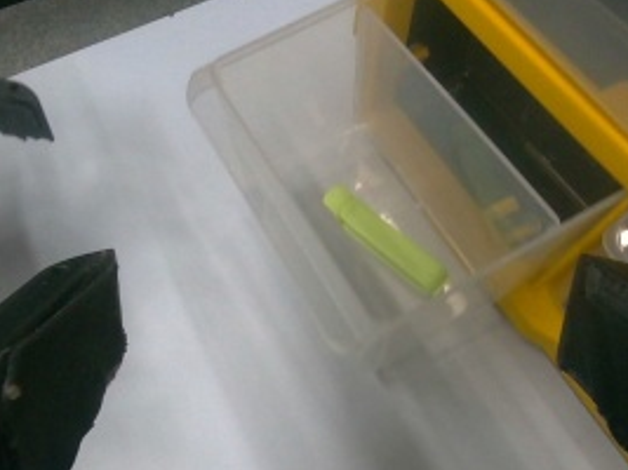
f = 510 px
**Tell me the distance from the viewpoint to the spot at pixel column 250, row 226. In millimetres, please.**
roughly 272 mm

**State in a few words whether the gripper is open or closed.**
Open

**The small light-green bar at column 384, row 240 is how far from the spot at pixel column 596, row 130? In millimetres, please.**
roughly 98 mm

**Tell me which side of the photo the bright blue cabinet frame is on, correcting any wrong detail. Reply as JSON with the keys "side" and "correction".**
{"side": "right", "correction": "The frame is yellow, not bright blue."}

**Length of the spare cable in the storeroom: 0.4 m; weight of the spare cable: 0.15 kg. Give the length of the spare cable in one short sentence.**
The spare cable is 0.4 m long.

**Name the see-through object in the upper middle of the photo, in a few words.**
A clear plastic drawer

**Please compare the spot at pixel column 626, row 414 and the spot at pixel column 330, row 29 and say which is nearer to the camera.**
the spot at pixel column 626, row 414

